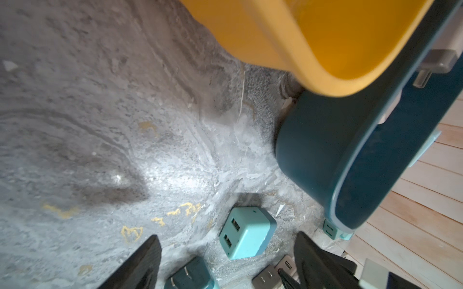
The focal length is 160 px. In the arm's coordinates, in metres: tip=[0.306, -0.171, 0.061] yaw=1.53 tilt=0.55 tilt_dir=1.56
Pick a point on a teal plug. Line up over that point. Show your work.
Teal plug: at (249, 227)
Spot straight below the gripper: (197, 192)
Gap right in the image ≈ 0.036 m
Gap up in the image ≈ -0.036 m
Image right, in the arm's axes = (cos(yaw), sin(yaw)) = (cos(1.53), sin(1.53)) = (0.041, 0.999)
Image up, in the arm's axes = (-sin(yaw), cos(yaw)) = (-0.999, 0.041)
Move = gap right × image right + gap up × image up = 0.036 × (0.041, 0.999) + (-0.036) × (-0.999, 0.041) = (0.037, 0.034) m
Target = tip + move = (0.306, -0.171) + (0.037, 0.034) = (0.343, -0.137) m
Distance to move = √(0.037² + 0.034²) = 0.050 m
Lined up before moving (within 0.02 m)? 0.050 ≥ 0.02, so no
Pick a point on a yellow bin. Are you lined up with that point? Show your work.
Yellow bin: at (336, 41)
Spot straight below the gripper: (197, 192)
Gap right in the image ≈ 0.068 m
Gap up in the image ≈ 0.097 m
Image right, in the arm's axes = (cos(yaw), sin(yaw)) = (cos(1.53), sin(1.53)) = (0.041, 0.999)
Image up, in the arm's axes = (-sin(yaw), cos(yaw)) = (-0.999, 0.041)
Move = gap right × image right + gap up × image up = 0.068 × (0.041, 0.999) + 0.097 × (-0.999, 0.041) = (-0.094, 0.072) m
Target = tip + move = (0.306, -0.171) + (-0.094, 0.072) = (0.212, -0.099) m
Distance to move = √((-0.094)² + 0.072²) = 0.118 m
Lined up (within 0.02 m)? 0.118 ≥ 0.02, so no
